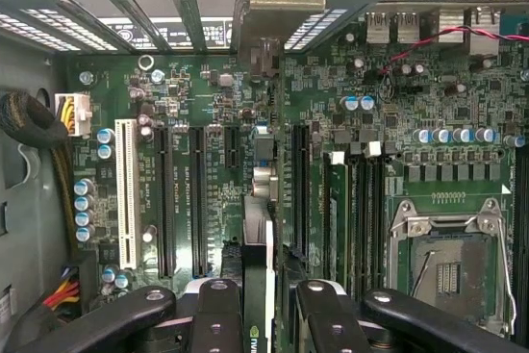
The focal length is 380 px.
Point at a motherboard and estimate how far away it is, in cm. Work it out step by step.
Pixel: (376, 163)
Edge pixels: (74, 152), (514, 183)
Apparent size = √((514 − 74)² + (183 − 152)²) = 441 px
True size ≈ 27.4 cm
Distance = focal length × true size / apparent size = 380 × 27.4 / 441 = 23.6 cm
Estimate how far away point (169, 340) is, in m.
0.091
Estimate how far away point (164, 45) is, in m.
0.208
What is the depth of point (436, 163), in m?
0.235
